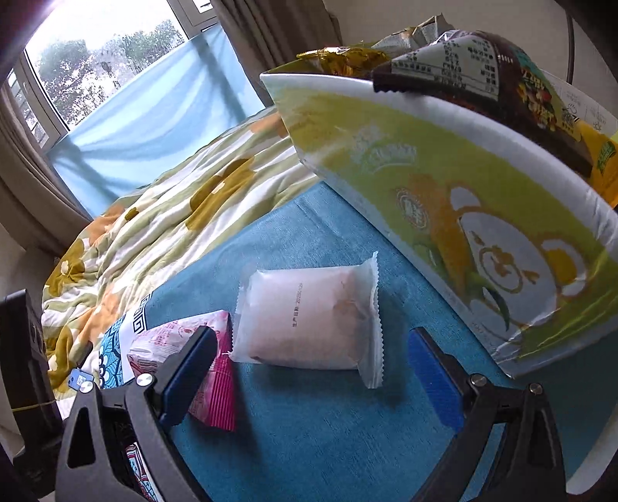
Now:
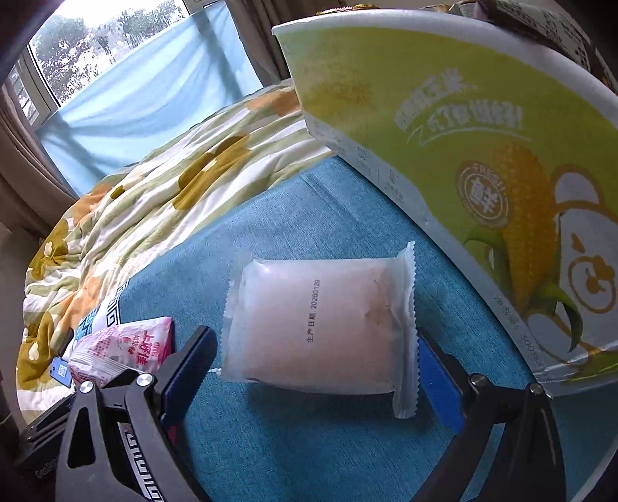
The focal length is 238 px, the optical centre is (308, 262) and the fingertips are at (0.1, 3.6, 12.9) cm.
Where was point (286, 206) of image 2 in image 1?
[282, 226]
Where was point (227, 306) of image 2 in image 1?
[237, 305]
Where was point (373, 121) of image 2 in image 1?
[338, 156]
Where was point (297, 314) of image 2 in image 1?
[286, 308]
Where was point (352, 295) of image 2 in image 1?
[324, 293]
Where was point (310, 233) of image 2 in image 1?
[300, 248]
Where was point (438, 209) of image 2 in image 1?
[391, 222]
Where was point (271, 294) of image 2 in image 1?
[268, 295]
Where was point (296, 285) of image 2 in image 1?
[286, 287]
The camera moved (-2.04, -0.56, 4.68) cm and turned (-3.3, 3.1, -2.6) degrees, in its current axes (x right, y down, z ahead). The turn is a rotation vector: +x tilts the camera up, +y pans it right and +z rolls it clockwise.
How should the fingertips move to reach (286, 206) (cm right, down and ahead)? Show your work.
In image 1: (282, 226)
Lens distortion: too large to triangulate
Depth by eye ≈ 19.3 cm
Right of the camera ≈ -1.8 cm
Down from the camera ≈ -4.7 cm
Offset = (right, down, depth) - fingertips = (-1.8, -4.7, 19.3) - (0.1, 3.6, 12.9) = (-1.9, -8.3, 6.4) cm
Would closing now pinch that exact spot? no
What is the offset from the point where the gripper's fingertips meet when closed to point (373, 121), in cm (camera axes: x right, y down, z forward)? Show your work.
In image 1: (338, 156)
Lens distortion: too large to triangulate
Depth by eye ≈ 12.0 cm
Right of the camera ≈ 3.9 cm
Down from the camera ≈ -8.5 cm
Offset = (right, down, depth) - fingertips = (3.9, -8.5, 12.0) - (0.1, 3.6, 12.9) = (3.8, -12.1, -0.9) cm
Would closing now pinch that exact spot? no
